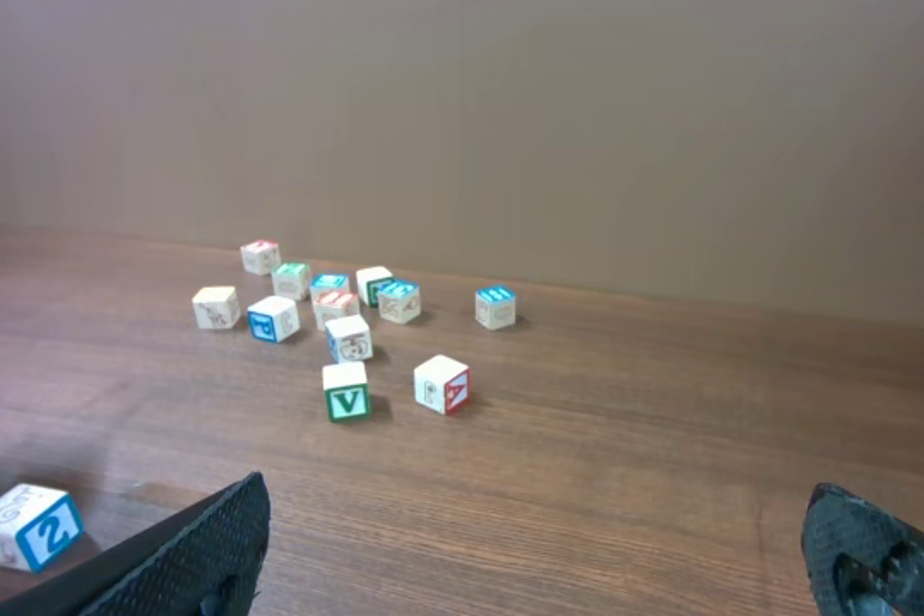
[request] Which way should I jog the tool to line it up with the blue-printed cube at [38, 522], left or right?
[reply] Left
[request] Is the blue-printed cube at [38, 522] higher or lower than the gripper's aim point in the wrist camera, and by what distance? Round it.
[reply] Down 14 centimetres
